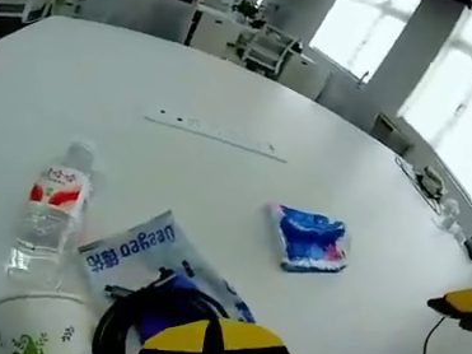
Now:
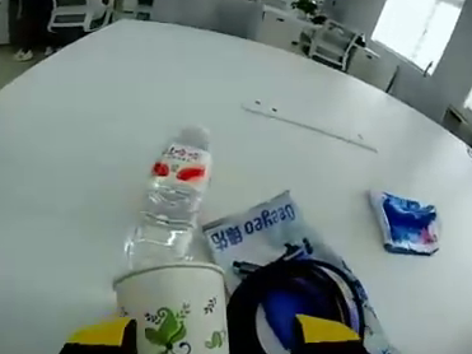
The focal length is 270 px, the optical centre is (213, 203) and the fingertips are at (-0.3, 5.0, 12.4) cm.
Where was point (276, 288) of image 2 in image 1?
[147, 312]
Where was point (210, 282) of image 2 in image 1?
[68, 312]
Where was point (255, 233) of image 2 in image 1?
[131, 256]
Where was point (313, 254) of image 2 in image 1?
[194, 276]
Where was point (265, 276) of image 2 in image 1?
[133, 303]
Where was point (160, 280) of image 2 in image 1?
[22, 309]
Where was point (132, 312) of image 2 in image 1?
[3, 336]
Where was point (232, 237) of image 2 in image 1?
[108, 260]
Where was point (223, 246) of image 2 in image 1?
[98, 268]
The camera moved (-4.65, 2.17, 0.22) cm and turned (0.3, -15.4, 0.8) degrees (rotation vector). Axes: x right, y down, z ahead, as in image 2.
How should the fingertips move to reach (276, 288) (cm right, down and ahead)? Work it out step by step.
In image 1: (147, 312)
Lens distortion: too large to triangulate
Estimated depth ≈ 20.2 cm
Right of the camera ≈ 4.9 cm
Down from the camera ≈ 6.7 cm
From the fingertips = (right, down, depth) - fingertips = (4.9, 6.7, 20.2) - (-0.3, 5.0, 12.4) = (5.2, 1.7, 7.8) cm
Would the fingertips close on that exact spot? no
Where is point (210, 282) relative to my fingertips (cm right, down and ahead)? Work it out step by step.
In image 1: (68, 312)
Lens distortion: too large to triangulate
Estimated depth ≈ 15.3 cm
Right of the camera = (x - centre x) · depth / focal length = (210 - 213) · 15.3 / 270 = -0.2 cm
Down from the camera = (y - centre y) · depth / focal length = (282 - 203) · 15.3 / 270 = 4.5 cm
From the fingertips = (right, down, depth) - fingertips = (-0.2, 4.5, 15.3) - (-0.3, 5.0, 12.4) = (0.1, -0.5, 2.9) cm
Would the fingertips close on that exact spot? no
